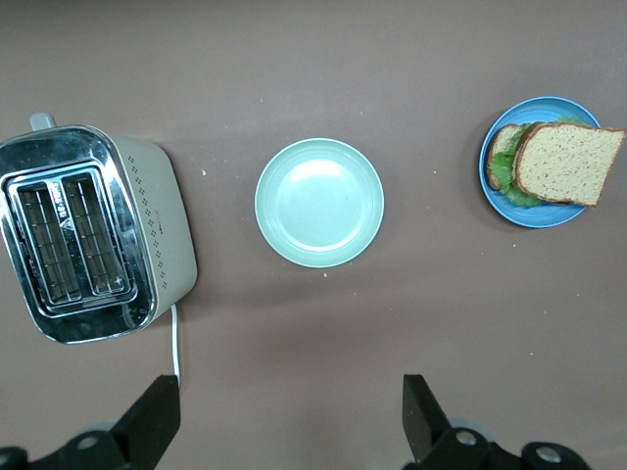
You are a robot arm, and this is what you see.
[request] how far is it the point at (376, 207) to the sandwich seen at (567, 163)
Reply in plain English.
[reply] That's roughly 28 cm.
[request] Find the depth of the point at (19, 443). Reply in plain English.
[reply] The point at (19, 443) sits about 66 cm away.
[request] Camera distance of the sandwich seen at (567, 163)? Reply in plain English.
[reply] Its depth is about 54 cm.
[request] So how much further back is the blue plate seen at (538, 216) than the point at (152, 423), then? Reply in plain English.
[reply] Something like 47 cm.
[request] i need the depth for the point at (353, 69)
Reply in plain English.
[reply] Depth: 58 cm.
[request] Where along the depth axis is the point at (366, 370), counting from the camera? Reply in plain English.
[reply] It's about 65 cm away.
